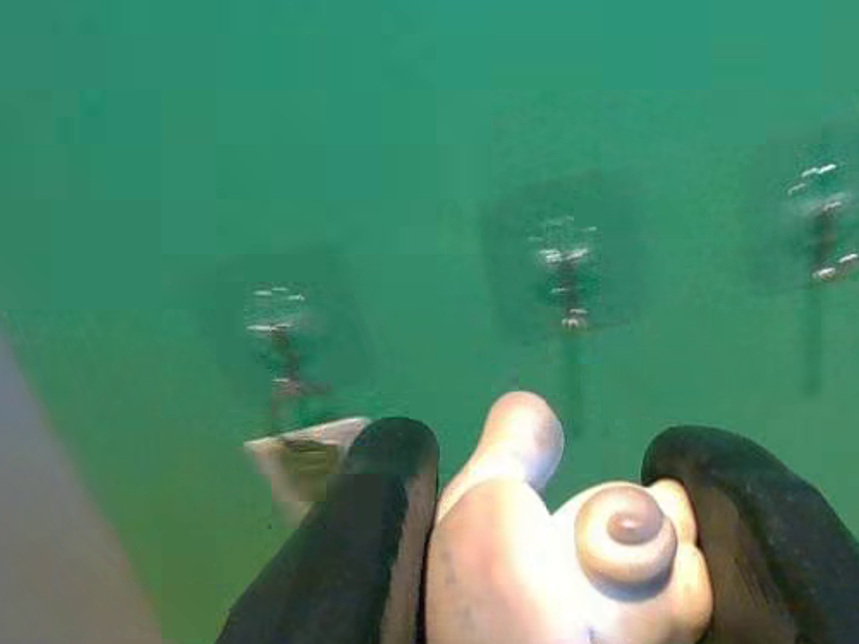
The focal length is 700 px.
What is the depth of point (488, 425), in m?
0.103
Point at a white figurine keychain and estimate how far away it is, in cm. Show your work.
Location: (547, 601)
Opposite edges: (426, 597), (710, 597)
Apparent size = 710 − 426 = 284 px
Actual size ≈ 3.2 cm
Depth = focal length × actual size ÷ apparent size = 700 × 3.2 ÷ 284 = 7.9 cm
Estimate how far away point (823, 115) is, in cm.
22.4
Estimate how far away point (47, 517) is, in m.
0.276
